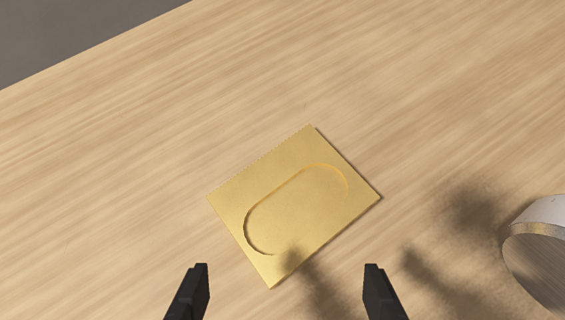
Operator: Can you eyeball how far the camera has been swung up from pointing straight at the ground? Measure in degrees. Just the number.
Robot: 24
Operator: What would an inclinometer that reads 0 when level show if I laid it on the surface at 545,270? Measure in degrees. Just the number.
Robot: 90
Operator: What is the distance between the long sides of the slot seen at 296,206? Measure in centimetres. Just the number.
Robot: 4
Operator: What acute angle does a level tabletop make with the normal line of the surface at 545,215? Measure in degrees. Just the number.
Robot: 21
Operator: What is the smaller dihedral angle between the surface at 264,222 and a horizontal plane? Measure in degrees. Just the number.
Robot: 0
